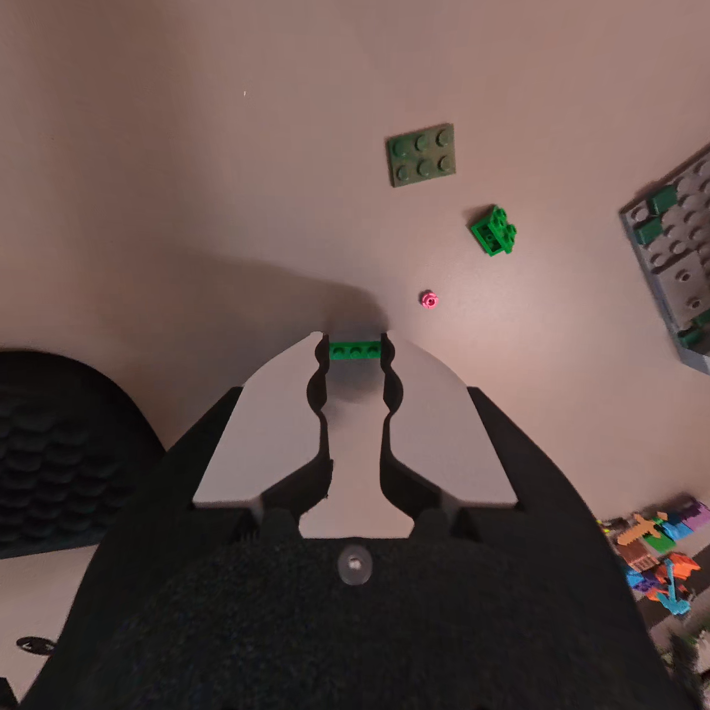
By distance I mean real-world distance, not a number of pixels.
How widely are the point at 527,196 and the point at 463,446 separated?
0.109 metres

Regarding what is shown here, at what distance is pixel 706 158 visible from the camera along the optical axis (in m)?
0.114

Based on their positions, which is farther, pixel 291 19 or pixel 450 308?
pixel 450 308

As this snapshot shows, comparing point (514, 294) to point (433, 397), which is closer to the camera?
point (433, 397)

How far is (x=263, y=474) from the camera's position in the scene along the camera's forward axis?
0.222 ft

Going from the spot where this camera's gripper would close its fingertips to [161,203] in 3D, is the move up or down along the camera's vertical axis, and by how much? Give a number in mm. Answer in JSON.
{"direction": "up", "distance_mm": 52}

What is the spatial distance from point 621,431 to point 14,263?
1.054ft

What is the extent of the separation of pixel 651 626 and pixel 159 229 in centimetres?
50.7

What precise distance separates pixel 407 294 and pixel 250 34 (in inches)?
4.17

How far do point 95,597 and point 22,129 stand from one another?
0.156m

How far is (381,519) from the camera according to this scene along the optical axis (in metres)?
0.208

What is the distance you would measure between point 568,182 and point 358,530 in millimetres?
231

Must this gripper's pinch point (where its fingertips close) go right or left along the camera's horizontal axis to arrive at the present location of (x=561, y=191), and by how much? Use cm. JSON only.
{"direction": "right", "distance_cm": 8.4}

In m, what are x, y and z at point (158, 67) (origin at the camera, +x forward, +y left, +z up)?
(0.102, 0.067, 0.098)

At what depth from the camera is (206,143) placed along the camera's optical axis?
112 mm

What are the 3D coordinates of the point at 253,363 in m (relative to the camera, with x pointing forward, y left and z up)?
(0.153, 0.052, -0.004)

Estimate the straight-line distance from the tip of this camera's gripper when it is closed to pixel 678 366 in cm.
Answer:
17.4

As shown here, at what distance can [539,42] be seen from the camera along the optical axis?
0.101m

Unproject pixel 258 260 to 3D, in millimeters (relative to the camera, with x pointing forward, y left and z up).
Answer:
(131, 42, 42)

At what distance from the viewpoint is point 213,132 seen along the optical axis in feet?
0.362

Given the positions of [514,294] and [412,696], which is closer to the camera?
[412,696]

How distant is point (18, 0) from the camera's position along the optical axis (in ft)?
0.307

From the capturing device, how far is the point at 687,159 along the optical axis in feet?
0.385

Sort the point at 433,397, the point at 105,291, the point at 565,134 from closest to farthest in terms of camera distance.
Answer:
the point at 433,397, the point at 565,134, the point at 105,291

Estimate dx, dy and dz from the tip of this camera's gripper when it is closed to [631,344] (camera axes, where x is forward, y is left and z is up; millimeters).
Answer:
(9, -142, -3)

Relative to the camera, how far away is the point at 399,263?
0.133m

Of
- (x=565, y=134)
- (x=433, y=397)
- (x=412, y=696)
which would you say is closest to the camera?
(x=412, y=696)
